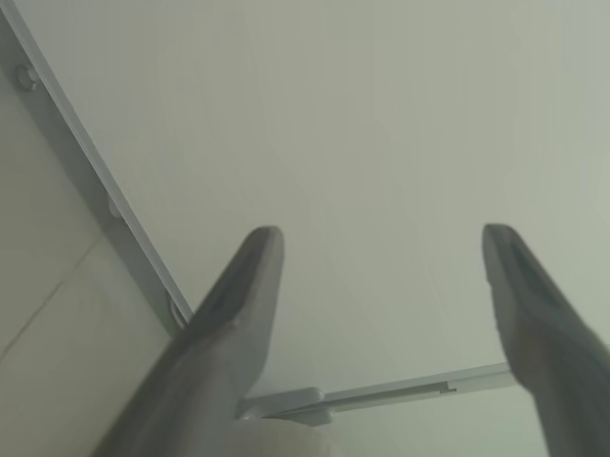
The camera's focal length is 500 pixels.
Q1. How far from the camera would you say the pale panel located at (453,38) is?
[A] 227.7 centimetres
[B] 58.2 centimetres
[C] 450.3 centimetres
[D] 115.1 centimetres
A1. B

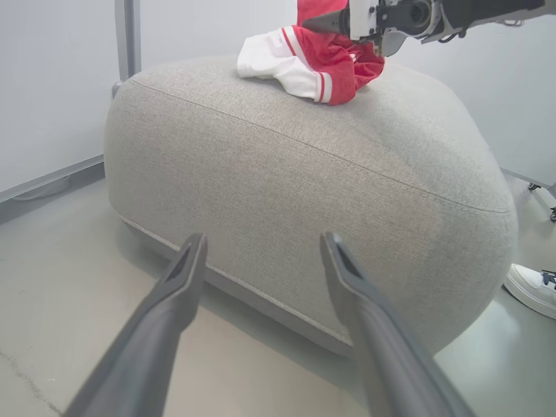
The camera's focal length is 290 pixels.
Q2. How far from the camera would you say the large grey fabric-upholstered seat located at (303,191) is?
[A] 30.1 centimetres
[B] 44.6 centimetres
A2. A

